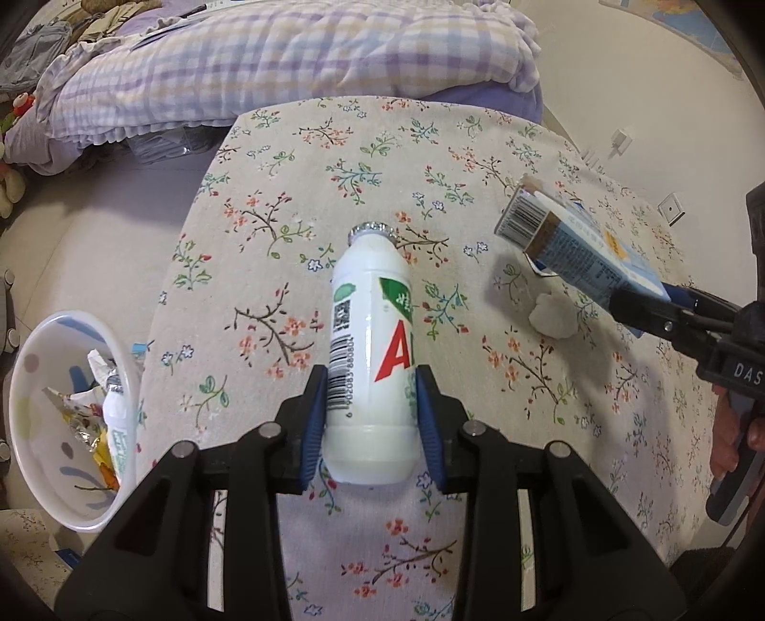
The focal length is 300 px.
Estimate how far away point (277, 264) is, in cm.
18.0
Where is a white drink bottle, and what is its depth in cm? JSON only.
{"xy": [370, 434], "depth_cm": 9.2}
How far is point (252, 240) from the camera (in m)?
0.189
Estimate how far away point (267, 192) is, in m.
0.211
